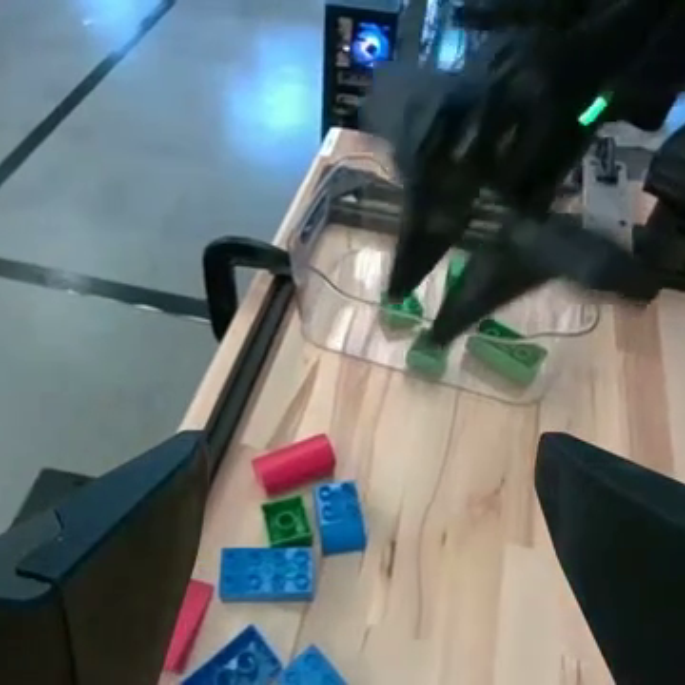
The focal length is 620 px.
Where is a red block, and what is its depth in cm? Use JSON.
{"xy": [297, 465], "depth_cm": 46.8}
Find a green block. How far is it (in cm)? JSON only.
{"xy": [288, 529], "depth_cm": 43.8}
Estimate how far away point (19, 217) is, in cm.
196.9
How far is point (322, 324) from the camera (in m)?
0.589
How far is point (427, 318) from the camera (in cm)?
59.4
